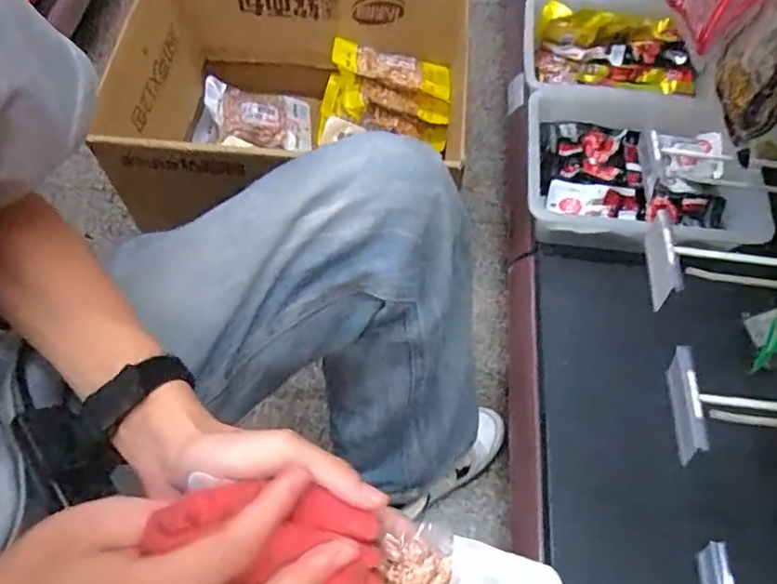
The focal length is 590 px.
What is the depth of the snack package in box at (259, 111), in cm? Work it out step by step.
Endpoints: (198, 119), (312, 143)
Actual size ≈ 21.3 cm
Size in pixels = sqrt((312 - 198)^2 + (143 - 119)^2) = 116 px
Distance from the camera = focal length * actual size / size in pixels = 590 * 21.3 / 116 = 108.3 cm
